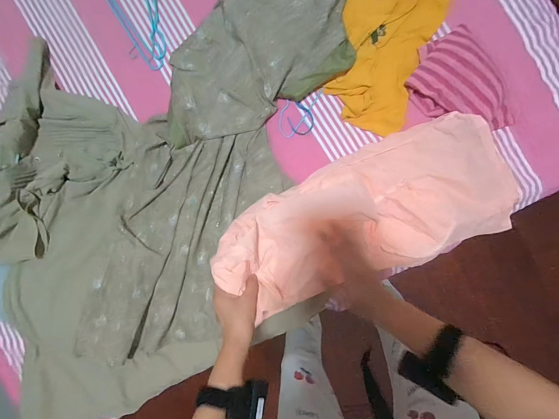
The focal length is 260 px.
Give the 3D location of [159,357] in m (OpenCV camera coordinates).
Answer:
(-0.277, 0.339, 0.595)

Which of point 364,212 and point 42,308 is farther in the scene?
point 42,308

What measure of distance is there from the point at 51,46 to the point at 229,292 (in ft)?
2.344

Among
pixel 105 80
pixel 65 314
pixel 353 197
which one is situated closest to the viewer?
pixel 353 197

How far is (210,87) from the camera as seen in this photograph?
54.3 centimetres

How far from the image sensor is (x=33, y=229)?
0.557m

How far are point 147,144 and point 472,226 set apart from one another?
0.689m

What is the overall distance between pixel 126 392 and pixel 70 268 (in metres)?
0.306

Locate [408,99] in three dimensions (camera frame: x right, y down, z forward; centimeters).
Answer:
(27.1, -23.2, 54.6)

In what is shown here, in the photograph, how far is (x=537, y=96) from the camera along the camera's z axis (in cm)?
56.6

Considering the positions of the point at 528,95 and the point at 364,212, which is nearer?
the point at 364,212

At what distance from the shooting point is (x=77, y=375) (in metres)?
0.577

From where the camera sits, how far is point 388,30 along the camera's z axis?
0.547 metres

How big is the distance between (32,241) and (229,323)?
48.8 cm

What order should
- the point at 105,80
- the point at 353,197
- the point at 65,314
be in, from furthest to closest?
1. the point at 105,80
2. the point at 65,314
3. the point at 353,197

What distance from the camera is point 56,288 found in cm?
53.5

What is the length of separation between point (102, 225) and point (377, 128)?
0.638 meters

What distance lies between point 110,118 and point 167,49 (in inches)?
7.97

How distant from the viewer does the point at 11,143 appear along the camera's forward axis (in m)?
0.580

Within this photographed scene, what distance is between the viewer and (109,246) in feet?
1.859

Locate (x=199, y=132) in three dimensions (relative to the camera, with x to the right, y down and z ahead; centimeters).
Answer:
(-17.6, -16.8, 56.6)

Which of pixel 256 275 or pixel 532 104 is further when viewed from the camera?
pixel 532 104

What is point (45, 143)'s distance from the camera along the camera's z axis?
611mm
